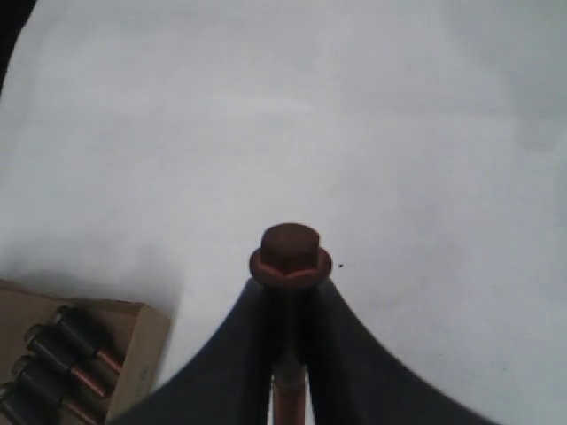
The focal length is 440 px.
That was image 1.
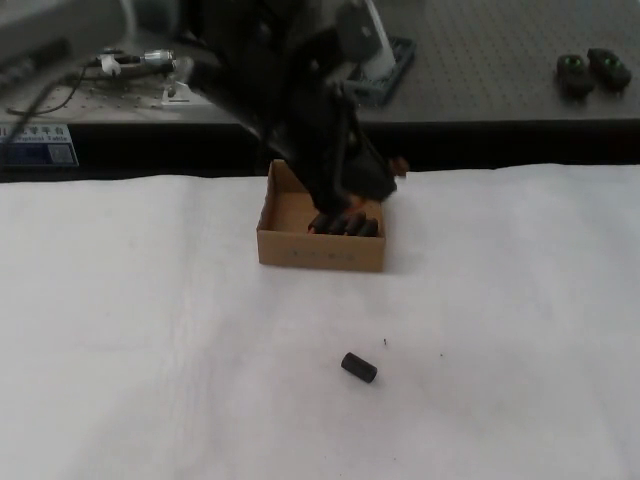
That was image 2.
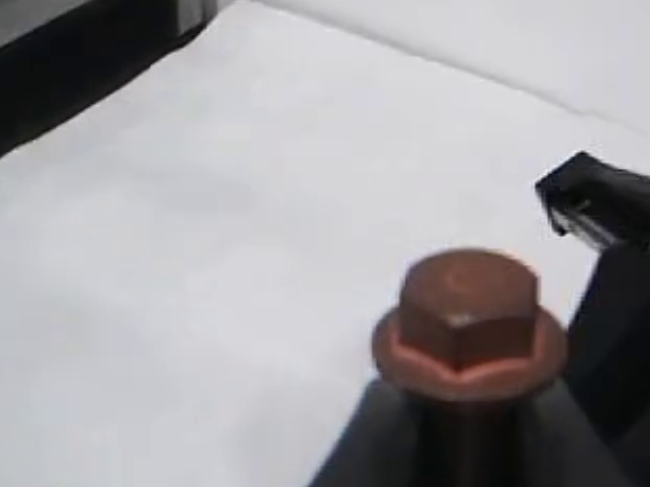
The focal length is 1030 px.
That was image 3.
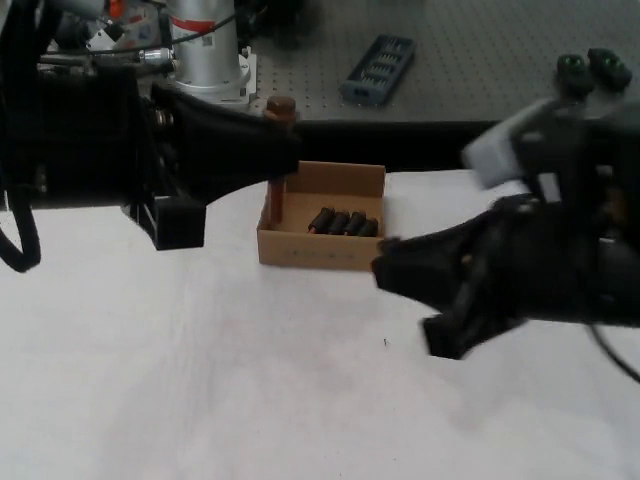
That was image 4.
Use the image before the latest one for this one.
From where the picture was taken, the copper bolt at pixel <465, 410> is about 97mm away.
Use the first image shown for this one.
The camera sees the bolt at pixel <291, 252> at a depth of 95mm.
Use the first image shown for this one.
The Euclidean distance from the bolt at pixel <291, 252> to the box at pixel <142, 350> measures 231mm.
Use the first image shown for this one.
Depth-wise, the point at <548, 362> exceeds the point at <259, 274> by 209mm.
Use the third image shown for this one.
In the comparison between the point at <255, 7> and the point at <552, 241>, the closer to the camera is the point at <552, 241>.
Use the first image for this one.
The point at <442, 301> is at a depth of 329mm.
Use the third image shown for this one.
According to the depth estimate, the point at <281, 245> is 670mm from the camera.
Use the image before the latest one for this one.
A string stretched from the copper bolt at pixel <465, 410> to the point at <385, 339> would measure 12mm.
